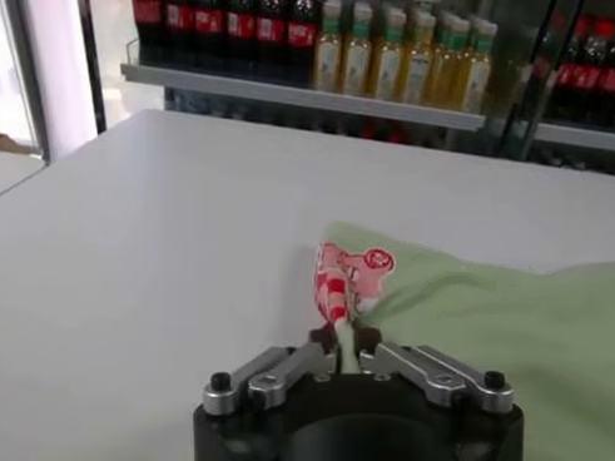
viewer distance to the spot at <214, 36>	38 in
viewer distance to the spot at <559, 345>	10 in
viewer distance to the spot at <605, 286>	12 in
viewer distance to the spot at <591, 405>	9 in
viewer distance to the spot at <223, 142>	18 in
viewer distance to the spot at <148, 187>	15 in
